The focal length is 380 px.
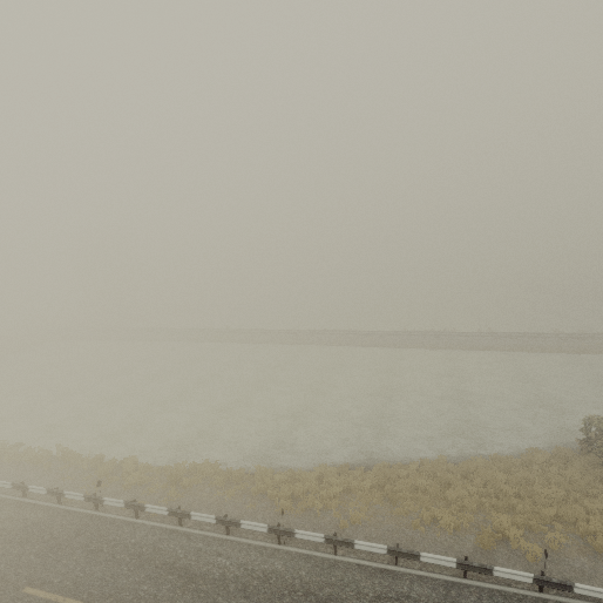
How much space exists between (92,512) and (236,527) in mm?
6692

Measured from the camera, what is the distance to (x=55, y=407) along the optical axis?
28.2 metres

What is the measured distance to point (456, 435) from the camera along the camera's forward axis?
21082mm

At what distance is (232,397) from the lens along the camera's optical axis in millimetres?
28988

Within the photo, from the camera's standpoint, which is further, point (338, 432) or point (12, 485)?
point (338, 432)

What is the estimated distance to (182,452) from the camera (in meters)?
20.5

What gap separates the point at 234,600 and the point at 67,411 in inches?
907

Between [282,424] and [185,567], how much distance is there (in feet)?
40.0

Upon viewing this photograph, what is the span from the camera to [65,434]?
77.0 ft

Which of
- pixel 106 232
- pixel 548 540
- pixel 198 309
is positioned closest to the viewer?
pixel 548 540

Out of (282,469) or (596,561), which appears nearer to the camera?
(596,561)

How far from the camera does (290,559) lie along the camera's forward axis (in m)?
12.1

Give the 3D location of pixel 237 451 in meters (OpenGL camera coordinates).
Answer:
(-3.58, -8.41, -20.38)

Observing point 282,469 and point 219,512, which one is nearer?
point 219,512

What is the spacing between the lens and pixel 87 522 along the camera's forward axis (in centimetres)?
1414

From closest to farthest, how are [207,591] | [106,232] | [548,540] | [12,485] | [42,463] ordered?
1. [207,591]
2. [548,540]
3. [12,485]
4. [42,463]
5. [106,232]

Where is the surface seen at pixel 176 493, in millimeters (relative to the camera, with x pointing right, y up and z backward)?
(-5479, -8448, -15820)

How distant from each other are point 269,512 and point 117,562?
559cm

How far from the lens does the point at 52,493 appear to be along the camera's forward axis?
15.1m
